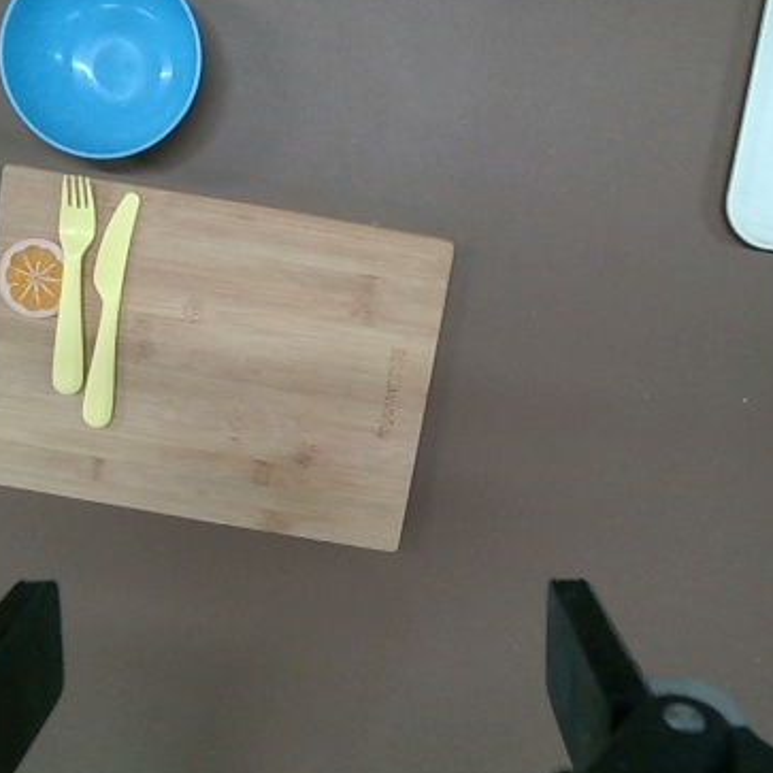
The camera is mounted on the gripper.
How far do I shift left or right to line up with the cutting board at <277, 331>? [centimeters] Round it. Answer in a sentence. It comes to 5 cm to the left.
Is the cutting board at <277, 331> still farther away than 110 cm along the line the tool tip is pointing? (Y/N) N
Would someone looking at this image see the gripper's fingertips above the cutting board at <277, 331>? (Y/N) N.
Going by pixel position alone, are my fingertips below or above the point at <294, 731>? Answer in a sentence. The fingertips appear above the point at <294, 731> in the image.
